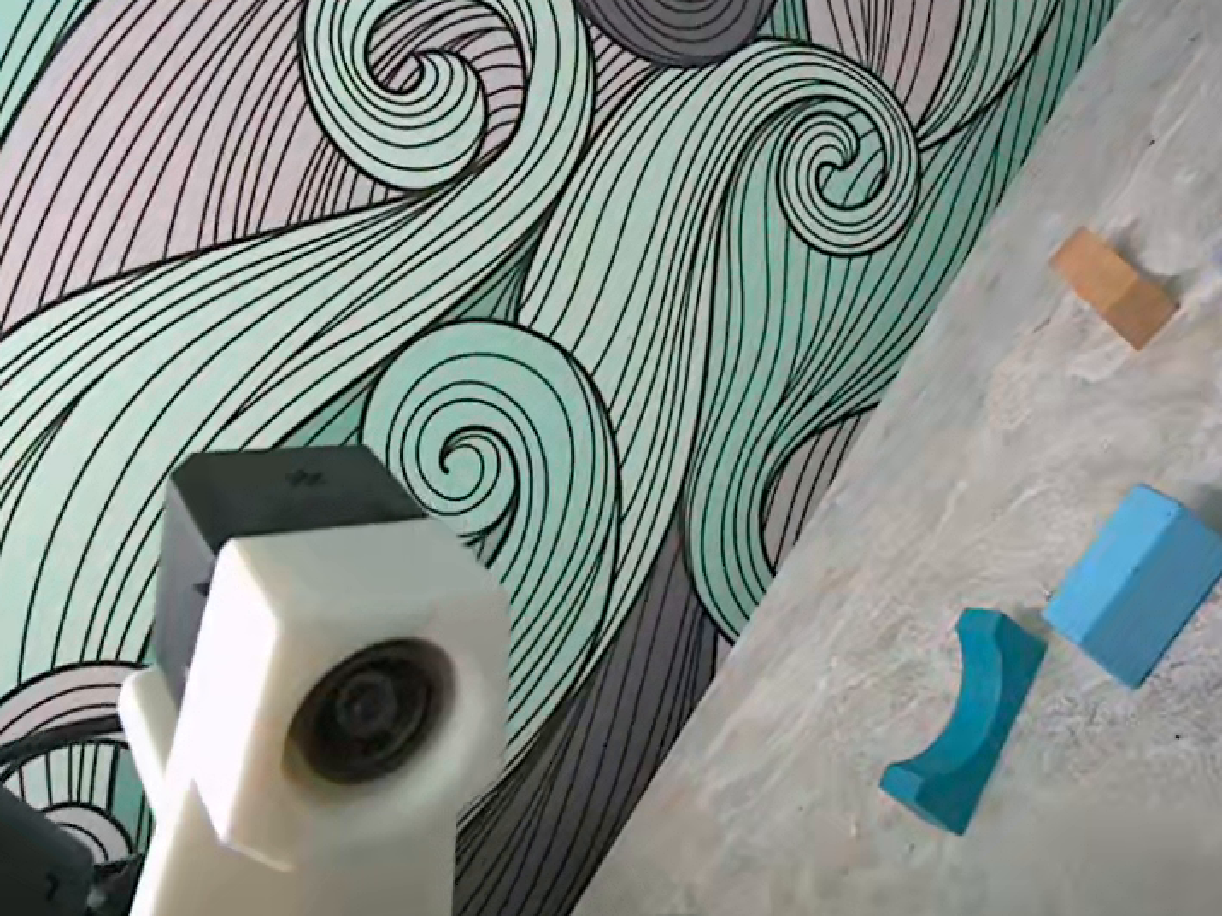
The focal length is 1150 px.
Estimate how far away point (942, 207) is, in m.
0.755
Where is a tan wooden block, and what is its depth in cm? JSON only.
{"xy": [1099, 275], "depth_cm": 50.1}
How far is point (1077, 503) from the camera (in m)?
0.426
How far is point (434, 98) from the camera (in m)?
0.654
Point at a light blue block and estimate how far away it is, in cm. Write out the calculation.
Position in the image: (1157, 559)
Opposite edges: (1086, 654), (1192, 513)
Size in the image = √((1192 - 1086)² + (654 - 513)²) = 176 px
Actual size ≈ 5.2 cm
Distance from the camera = focal length × actual size / size in the image = 1150 × 5.2 / 176 = 34.0 cm
